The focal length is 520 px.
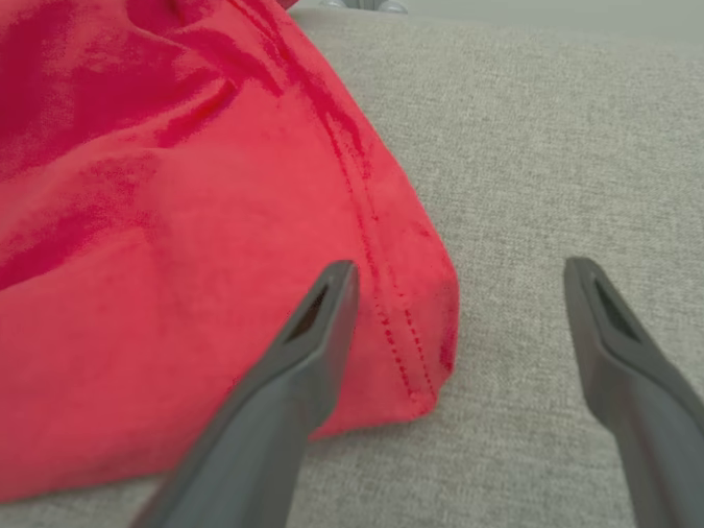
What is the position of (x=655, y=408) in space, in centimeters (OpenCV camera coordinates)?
(4.3, 2.1, 6.8)

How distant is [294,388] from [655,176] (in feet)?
0.514

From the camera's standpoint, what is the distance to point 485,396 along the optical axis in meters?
0.126

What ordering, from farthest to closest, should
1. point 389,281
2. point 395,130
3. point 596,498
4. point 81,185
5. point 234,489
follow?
point 395,130 > point 81,185 > point 389,281 > point 596,498 > point 234,489

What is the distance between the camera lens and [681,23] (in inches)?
18.58

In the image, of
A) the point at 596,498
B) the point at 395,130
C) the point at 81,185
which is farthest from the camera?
the point at 395,130

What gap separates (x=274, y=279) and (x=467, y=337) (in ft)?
0.176

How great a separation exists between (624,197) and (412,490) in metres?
0.119

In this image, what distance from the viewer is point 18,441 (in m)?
0.129

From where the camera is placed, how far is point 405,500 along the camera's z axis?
11.5 centimetres

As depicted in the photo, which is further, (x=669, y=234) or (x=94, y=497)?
(x=669, y=234)

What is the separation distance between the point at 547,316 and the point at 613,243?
1.49 inches

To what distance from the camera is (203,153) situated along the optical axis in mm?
178

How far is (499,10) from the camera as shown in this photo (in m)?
0.532

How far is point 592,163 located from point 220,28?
15.9cm

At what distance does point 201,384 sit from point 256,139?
94 millimetres

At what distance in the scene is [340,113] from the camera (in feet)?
0.598

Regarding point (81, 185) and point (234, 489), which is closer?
point (234, 489)

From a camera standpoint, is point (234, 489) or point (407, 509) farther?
point (407, 509)

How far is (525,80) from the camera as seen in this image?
0.726 feet

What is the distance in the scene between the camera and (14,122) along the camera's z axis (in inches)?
7.42

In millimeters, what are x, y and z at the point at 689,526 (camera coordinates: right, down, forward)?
(39, 31, 55)

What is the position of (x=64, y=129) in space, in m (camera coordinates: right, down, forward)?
(-0.100, -0.047, 0.194)
